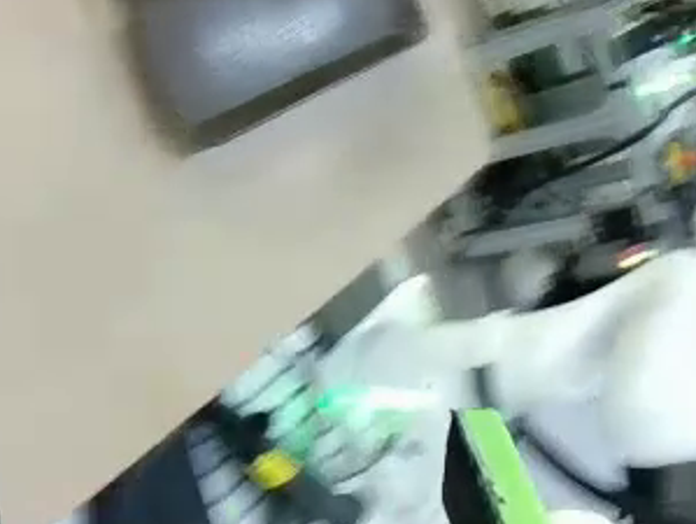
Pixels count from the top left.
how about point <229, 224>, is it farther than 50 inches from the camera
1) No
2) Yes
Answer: 1
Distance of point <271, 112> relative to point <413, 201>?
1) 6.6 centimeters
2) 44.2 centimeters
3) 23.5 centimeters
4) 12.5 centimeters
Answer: 3
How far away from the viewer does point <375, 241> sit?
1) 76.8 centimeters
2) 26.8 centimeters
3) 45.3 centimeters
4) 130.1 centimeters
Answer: 1
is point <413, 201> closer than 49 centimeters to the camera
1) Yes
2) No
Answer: 2
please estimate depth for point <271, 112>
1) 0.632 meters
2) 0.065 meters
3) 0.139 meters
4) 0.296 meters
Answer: 1
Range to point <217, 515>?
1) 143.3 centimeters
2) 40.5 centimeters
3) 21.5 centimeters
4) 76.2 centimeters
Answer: 4
